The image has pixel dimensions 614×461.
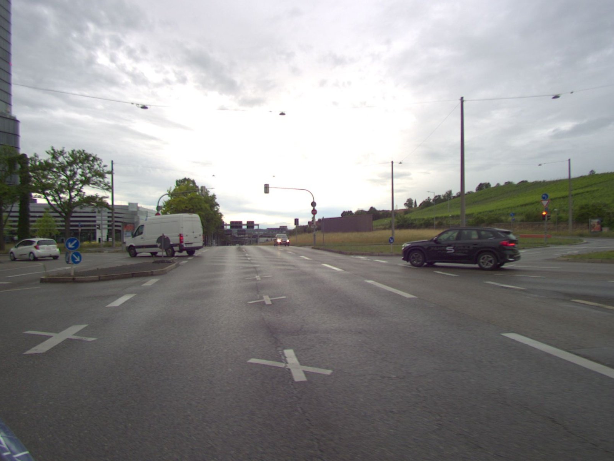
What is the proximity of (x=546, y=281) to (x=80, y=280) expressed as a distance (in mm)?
13788

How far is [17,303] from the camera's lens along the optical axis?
835 centimetres

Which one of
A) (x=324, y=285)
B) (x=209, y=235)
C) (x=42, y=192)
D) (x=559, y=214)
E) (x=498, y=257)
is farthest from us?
(x=559, y=214)

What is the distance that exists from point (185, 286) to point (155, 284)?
1.22 meters

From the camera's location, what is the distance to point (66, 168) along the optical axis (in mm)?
43275

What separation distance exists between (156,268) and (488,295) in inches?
429

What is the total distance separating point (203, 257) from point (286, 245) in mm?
23768

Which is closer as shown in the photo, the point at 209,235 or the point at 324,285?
the point at 324,285

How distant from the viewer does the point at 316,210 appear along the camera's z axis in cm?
3833

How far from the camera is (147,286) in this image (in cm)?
1062

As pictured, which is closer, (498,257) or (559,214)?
(498,257)

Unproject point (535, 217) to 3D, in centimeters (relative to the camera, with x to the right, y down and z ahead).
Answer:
(4316, -233, 7394)

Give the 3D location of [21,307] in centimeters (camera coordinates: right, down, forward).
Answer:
(-599, 158, 785)

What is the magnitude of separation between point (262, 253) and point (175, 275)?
1414 cm

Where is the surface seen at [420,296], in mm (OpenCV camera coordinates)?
(2529, 1416, 8637)

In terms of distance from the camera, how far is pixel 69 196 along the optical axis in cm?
4635

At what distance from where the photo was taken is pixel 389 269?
48.6 ft

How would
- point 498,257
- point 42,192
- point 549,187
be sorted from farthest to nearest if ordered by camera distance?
1. point 42,192
2. point 549,187
3. point 498,257

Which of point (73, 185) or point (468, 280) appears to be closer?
point (468, 280)

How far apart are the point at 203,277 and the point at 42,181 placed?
43.6 metres

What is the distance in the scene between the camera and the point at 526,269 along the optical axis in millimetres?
14093

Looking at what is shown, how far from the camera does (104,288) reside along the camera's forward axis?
10347 millimetres

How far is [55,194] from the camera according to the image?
143ft
